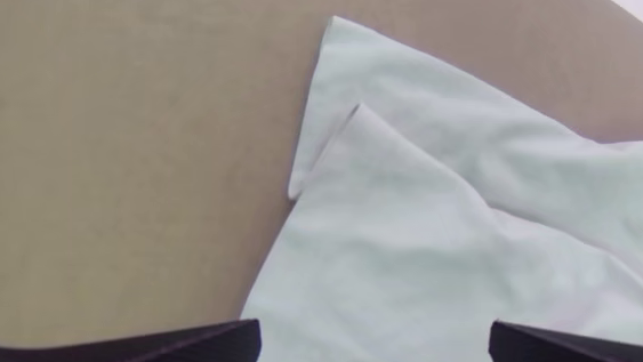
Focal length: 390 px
[request] Say the depth of the t-shirt @ column 402, row 247.
[reply] The depth is 0.205 meters.
[request] Say the depth of the spot at column 490, row 8.
[reply] The depth is 0.251 meters.
[request] Say the depth of the spot at column 75, row 241.
[reply] The depth is 0.191 meters.
[request] Say the depth of the spot at column 488, row 271.
[reply] The depth is 0.218 meters.
[request] Say the depth of the spot at column 379, row 320.
[reply] The depth is 0.206 meters.
[request] Say the depth of the spot at column 176, row 121.
[reply] The depth is 0.207 meters.
[request] From the camera's point of view, is the spot at column 322, row 103 more than 0.4 meters away?
[reply] No.
[request] Find the distance between the spot at column 171, row 39 and the camera.
[reply] I'd say 0.209 meters.
